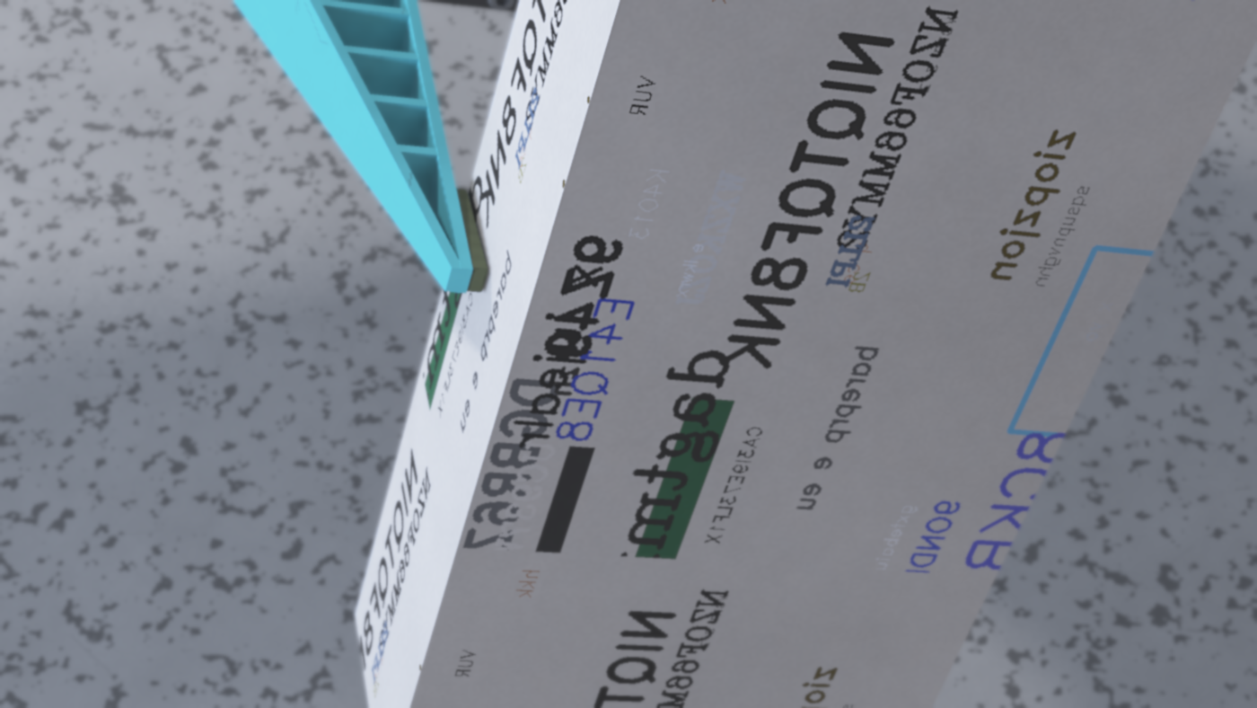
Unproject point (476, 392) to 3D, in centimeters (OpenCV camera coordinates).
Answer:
(-2.1, 0.5, 33.4)

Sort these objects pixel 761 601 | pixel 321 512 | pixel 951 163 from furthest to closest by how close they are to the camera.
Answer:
pixel 321 512 > pixel 761 601 > pixel 951 163

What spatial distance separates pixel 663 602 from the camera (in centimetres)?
35.3

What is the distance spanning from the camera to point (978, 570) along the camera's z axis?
1.186 ft

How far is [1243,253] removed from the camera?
611 millimetres

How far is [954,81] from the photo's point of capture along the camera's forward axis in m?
0.301

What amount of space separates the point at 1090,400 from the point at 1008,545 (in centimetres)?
22.6

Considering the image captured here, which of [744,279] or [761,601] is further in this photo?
[761,601]

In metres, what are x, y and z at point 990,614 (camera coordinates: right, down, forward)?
(0.081, 0.058, 0.535)

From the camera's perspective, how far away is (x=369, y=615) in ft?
1.272

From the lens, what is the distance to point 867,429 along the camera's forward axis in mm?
338

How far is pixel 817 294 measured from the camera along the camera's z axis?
0.320 m

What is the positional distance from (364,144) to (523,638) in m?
0.076

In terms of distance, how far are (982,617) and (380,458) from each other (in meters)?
0.145

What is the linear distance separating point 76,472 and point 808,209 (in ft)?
0.979

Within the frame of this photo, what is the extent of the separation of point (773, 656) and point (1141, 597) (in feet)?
0.645

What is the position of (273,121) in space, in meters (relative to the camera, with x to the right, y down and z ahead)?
(-0.096, -0.062, 0.644)

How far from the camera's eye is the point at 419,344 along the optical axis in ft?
1.935

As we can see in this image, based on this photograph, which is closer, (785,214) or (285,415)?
(785,214)

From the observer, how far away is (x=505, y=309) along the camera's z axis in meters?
0.322

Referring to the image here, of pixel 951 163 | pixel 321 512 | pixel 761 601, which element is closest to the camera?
pixel 951 163
